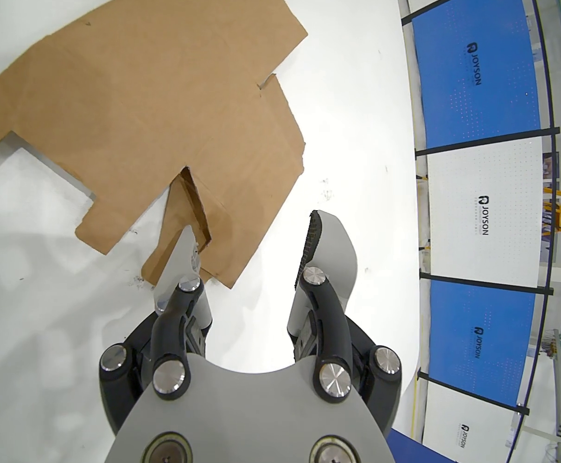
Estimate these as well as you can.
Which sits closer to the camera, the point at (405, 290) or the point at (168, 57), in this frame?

The point at (168, 57)

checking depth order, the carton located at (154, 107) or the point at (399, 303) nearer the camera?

The carton located at (154, 107)

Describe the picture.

An open two-fingered gripper is over a white surface with an irregular piece of brown cardboard, beside a row of blue and white panels marked JOYSON.

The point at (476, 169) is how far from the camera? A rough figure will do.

226 cm

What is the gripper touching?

Its left finger appears to be at the edge of a brown cardboard piece, but nothing is clearly held between the open fingers.

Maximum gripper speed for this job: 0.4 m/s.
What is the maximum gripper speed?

0.4 m/s

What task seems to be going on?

The robot seems to be about to pick up or move a piece of cardboard on a white surface.

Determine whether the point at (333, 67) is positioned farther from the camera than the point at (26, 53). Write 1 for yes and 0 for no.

1

